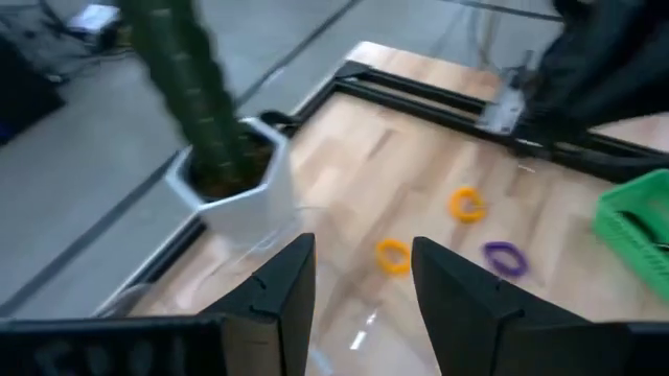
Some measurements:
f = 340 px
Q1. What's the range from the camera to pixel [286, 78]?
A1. Somewhere near 221.1 cm.

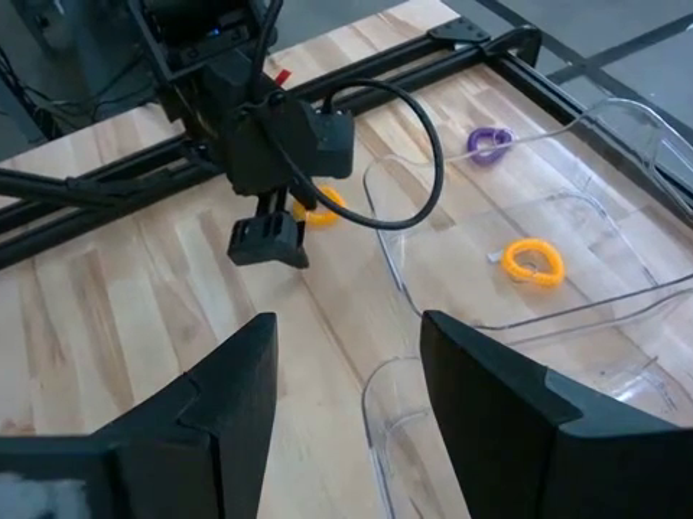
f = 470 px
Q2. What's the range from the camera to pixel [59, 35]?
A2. Somewhere near 239.5 cm.

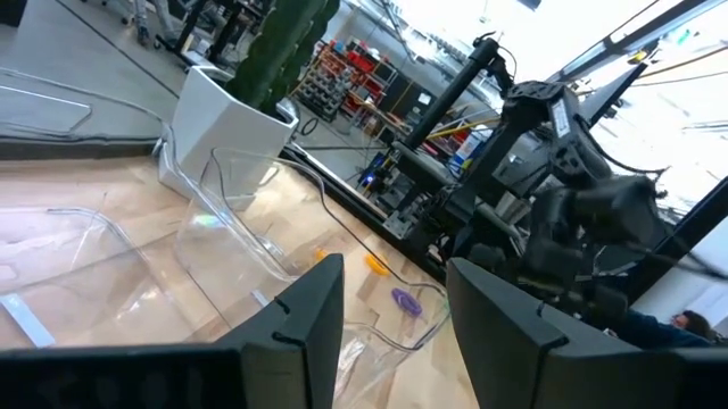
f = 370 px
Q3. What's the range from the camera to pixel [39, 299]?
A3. Somewhere near 21.1 cm.

